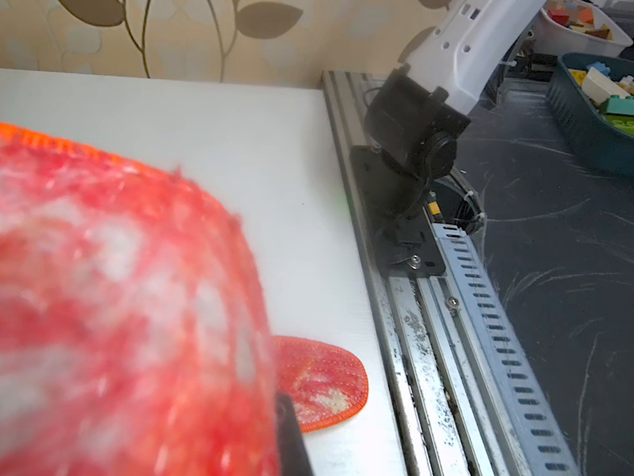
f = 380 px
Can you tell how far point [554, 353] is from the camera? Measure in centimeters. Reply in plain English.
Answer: Close to 40.6 centimeters.
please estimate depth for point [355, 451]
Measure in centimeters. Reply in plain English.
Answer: I'd estimate 31.9 centimeters.
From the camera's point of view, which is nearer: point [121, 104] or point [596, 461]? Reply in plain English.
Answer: Point [596, 461] is closer to the camera.
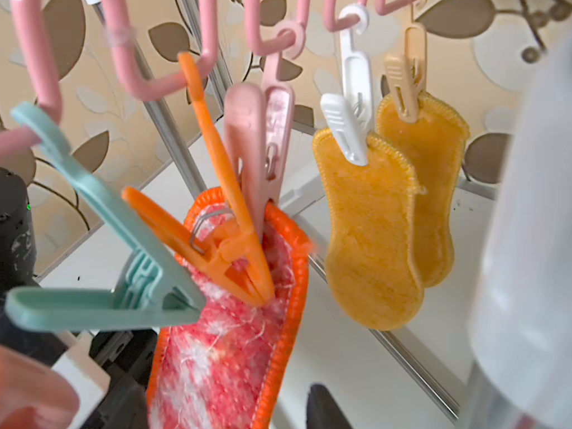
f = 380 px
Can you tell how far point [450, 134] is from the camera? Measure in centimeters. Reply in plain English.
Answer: Close to 26.2 centimeters.
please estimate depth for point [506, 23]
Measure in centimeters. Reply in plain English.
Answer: I'd estimate 41.7 centimeters.
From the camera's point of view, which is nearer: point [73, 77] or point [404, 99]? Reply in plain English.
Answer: Point [404, 99] is closer to the camera.
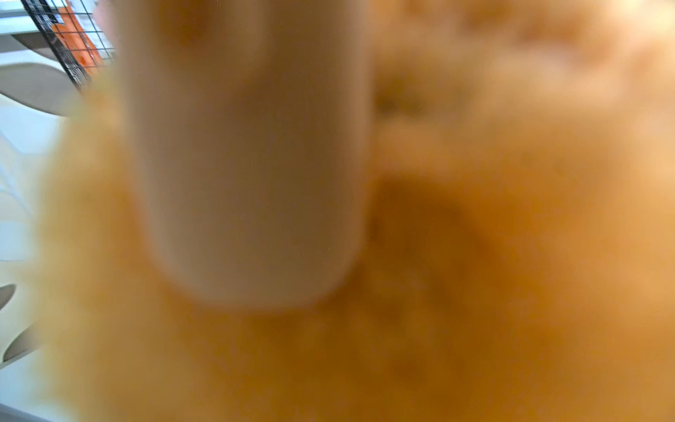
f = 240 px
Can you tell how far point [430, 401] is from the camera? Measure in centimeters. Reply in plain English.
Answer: Close to 4.0 centimeters.
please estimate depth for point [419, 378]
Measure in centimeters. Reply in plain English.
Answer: I'd estimate 4.0 centimeters.
